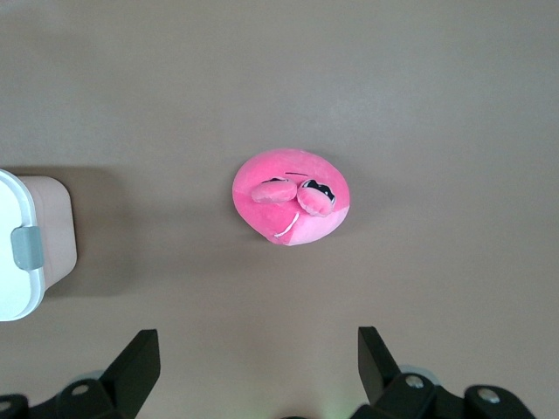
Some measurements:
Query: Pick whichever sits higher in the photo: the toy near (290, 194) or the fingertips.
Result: the toy near (290, 194)
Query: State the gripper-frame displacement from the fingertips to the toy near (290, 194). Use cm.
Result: right 2.5 centimeters / up 4.9 centimeters / forward 29.0 centimeters
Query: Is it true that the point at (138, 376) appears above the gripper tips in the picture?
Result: no
